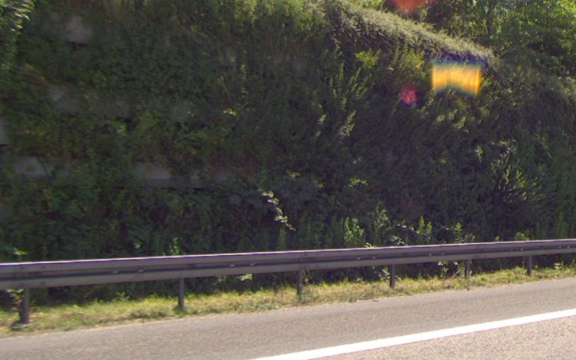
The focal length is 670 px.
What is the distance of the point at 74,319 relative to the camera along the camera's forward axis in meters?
8.95

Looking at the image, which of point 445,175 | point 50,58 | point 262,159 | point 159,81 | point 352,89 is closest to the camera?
point 50,58

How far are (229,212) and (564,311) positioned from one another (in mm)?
6700

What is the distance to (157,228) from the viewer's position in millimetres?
12426

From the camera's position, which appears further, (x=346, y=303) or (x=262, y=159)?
(x=262, y=159)

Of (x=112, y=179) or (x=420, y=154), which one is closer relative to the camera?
(x=112, y=179)

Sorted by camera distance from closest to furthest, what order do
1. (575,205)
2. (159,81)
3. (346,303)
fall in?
1. (346,303)
2. (159,81)
3. (575,205)

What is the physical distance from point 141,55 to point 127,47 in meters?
0.27

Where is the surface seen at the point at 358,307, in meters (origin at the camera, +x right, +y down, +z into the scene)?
(1.01, 1.75, 9.42)

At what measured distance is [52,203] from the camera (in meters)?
11.9

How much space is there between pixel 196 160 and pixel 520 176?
8490mm

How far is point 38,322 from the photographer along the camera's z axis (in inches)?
350

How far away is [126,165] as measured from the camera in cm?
1245

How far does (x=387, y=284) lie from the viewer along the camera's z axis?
469 inches

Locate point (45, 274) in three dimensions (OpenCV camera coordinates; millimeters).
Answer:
(-2929, 1130, 8866)

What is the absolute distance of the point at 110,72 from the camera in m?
12.8

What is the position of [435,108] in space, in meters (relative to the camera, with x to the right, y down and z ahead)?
(3.68, -1.73, 16.43)

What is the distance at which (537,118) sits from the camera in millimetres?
18829

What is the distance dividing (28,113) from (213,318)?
5447 millimetres

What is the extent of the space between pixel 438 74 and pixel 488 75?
211cm

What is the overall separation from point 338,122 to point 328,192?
1.50m

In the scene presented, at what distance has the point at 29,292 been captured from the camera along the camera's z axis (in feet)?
29.9

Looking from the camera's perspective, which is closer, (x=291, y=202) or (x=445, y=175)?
(x=291, y=202)
